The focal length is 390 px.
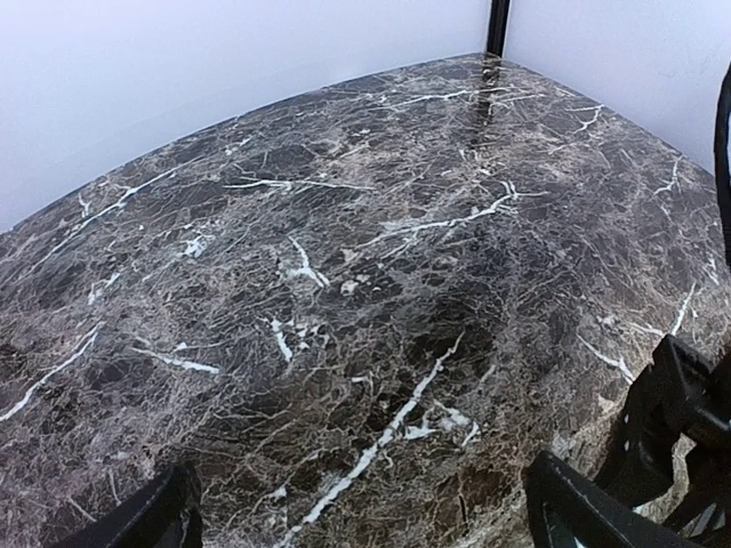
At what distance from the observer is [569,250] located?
0.338 meters

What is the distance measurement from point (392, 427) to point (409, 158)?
1.018 feet

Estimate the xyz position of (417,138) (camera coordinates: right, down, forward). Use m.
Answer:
(0.078, -0.173, 0.472)

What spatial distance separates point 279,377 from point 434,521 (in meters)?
0.144

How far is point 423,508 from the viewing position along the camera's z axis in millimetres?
206

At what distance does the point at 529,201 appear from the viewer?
387 millimetres

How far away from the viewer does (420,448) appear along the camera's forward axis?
23.2 cm

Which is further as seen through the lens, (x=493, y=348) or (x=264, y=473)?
(x=493, y=348)

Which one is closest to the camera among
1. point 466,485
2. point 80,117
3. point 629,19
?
point 466,485

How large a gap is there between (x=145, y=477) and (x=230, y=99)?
528 millimetres

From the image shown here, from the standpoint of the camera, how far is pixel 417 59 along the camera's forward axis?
702mm

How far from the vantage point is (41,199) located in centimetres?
44.1

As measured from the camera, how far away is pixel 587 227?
1.177 feet

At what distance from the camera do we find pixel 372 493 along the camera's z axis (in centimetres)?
21.4

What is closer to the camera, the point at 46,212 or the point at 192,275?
the point at 192,275

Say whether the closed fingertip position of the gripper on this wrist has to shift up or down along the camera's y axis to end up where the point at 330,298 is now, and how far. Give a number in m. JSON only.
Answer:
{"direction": "up", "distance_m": 0.036}

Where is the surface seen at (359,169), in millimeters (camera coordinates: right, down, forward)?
(4, -119, 429)

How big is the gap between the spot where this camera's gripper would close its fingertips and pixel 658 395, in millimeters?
125

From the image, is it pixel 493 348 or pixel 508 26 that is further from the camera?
pixel 508 26

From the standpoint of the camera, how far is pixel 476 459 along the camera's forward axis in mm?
224

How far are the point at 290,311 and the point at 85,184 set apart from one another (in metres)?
0.395

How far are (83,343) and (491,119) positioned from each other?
1.859 ft

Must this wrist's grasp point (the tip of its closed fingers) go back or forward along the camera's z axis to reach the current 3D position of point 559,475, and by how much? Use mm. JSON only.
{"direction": "back", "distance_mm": 17}

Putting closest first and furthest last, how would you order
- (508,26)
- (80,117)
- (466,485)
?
(466,485) → (80,117) → (508,26)

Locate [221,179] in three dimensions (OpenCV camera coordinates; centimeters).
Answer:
(-15.6, -11.1, 42.8)

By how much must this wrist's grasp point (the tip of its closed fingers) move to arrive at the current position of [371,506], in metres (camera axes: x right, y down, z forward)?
(0.007, 0.085, 0.117)

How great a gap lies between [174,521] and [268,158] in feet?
1.416
